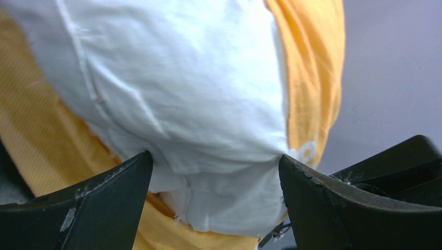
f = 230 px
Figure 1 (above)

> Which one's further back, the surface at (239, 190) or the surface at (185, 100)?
the surface at (239, 190)
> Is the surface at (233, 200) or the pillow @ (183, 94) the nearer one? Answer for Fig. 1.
the pillow @ (183, 94)
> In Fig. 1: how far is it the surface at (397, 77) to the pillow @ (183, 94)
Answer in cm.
80.1 centimetres
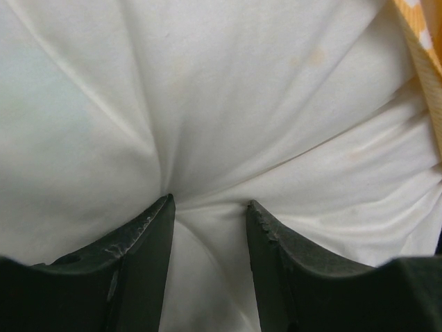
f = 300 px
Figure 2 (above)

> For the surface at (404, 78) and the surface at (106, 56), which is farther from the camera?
the surface at (404, 78)
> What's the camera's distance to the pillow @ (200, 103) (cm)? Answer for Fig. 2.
11.8 centimetres
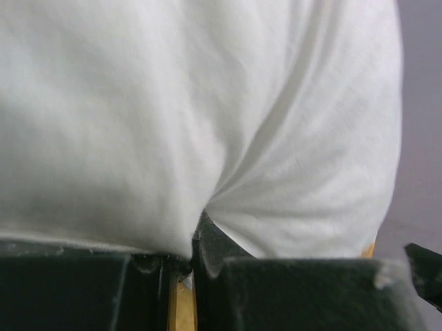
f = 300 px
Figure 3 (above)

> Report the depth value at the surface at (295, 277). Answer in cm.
3.3 centimetres
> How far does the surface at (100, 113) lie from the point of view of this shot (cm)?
13.6 centimetres
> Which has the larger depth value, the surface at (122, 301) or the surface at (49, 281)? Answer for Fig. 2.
the surface at (122, 301)
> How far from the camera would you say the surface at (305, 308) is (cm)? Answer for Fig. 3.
3.1 centimetres
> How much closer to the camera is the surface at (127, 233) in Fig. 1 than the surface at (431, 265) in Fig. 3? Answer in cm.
28.8 centimetres
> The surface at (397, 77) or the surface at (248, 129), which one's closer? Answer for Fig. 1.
the surface at (248, 129)
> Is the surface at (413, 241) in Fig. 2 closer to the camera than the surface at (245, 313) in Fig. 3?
no
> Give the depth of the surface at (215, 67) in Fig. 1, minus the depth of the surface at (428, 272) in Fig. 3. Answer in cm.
-27.6 centimetres
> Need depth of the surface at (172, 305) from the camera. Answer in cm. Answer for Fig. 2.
13.9 centimetres
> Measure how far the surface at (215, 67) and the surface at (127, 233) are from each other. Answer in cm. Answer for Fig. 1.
9.4 centimetres
